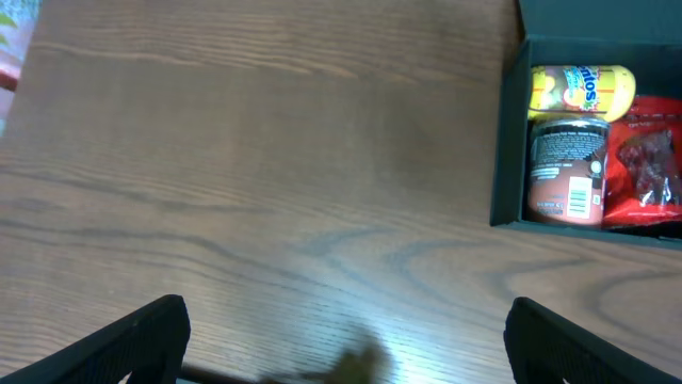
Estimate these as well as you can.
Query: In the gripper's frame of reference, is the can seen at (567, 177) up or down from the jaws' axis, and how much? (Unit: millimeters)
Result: 56 down
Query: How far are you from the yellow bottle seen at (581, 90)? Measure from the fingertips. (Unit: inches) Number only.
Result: 14.4
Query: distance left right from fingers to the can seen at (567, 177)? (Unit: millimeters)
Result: 209 to the right
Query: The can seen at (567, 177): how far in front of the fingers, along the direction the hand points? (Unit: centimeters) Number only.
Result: 22.3
